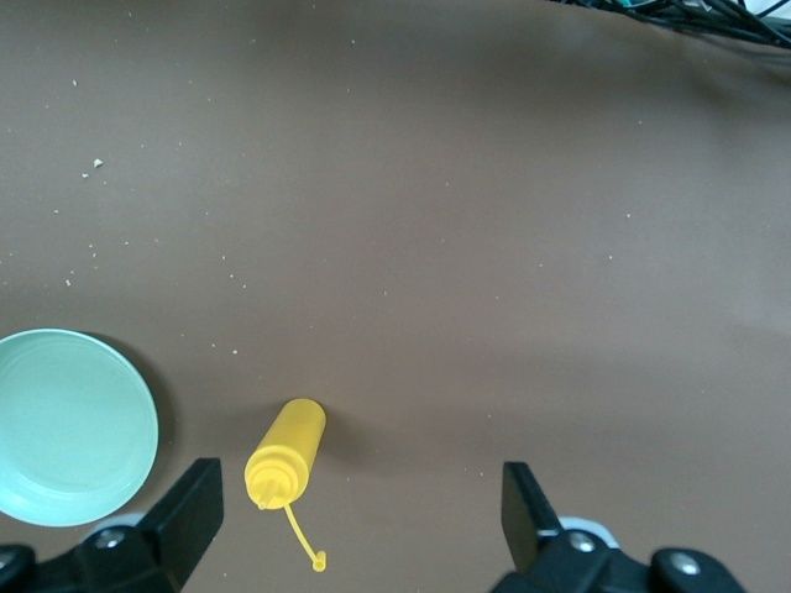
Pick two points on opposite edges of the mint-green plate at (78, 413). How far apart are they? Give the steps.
Physical span ≈ 19.1 cm
Edges: (79, 334), (79, 524)
Span in pixels = 524 − 334 = 190 px
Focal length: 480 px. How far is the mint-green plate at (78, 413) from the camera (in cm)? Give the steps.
Depth = focal length × physical span ÷ span in pixels = 480 × 19.1 ÷ 190 = 48.3 cm
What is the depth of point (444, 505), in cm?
50.2
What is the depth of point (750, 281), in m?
0.491
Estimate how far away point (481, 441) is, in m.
0.497
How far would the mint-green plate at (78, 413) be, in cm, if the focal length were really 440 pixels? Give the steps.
Depth = focal length × physical span ÷ span in pixels = 440 × 19.1 ÷ 190 = 44.2 cm
